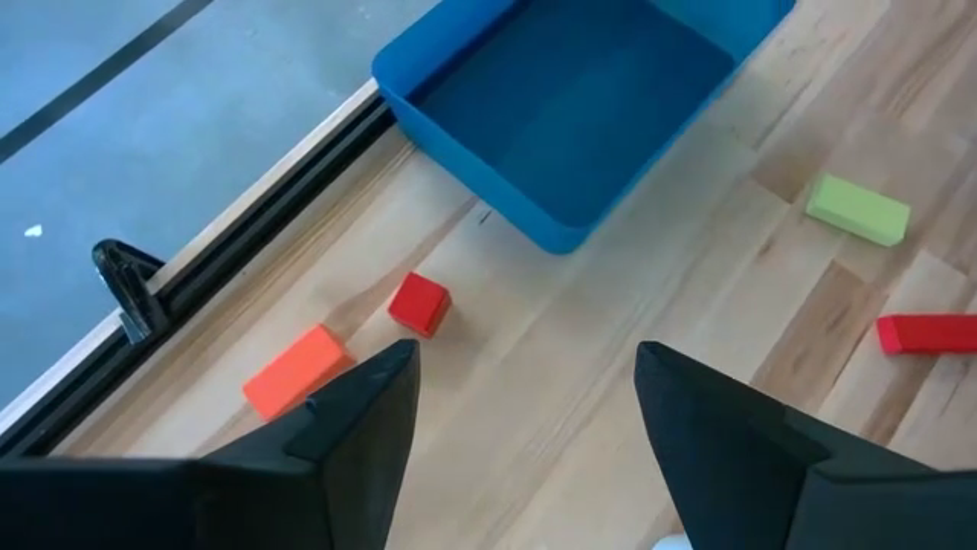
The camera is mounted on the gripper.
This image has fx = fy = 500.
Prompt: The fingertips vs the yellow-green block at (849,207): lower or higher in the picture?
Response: Lower

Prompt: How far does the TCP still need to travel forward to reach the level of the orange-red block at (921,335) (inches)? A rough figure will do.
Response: ~8 inches

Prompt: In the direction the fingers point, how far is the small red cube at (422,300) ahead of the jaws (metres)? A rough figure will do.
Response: ~0.19 metres

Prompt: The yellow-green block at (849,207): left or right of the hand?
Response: Right

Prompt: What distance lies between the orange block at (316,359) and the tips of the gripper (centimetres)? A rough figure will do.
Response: ~23 centimetres

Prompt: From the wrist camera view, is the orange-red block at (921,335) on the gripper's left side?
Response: No

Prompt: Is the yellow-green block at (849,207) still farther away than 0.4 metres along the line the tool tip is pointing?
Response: No

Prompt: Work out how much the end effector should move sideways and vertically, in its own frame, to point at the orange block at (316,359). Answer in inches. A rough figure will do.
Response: Left by 5 inches, then down by 4 inches

